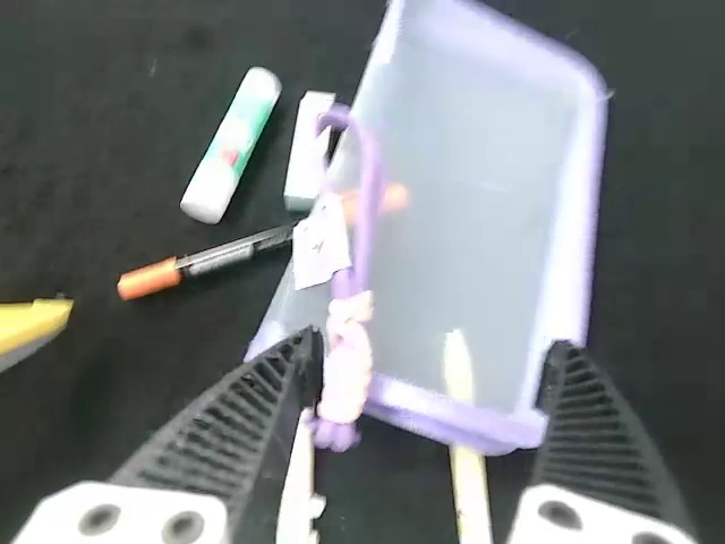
**Guess how far pixel (x=267, y=24) is from the lens. I need it in cm.**
29.3 centimetres.

**What is the depth value of pixel (x=253, y=184)? I need it in cm.**
26.5 centimetres.

**I'm checking: the pencil at (x=459, y=375) further than 40 centimetres from the camera? (Y/N)**
N.

**Find the distance between pixel (x=406, y=203) and the camera. I need it in cm.**
26.1 centimetres.

**Estimate depth: pixel (x=92, y=380). I need it in cm.**
22.5 centimetres.

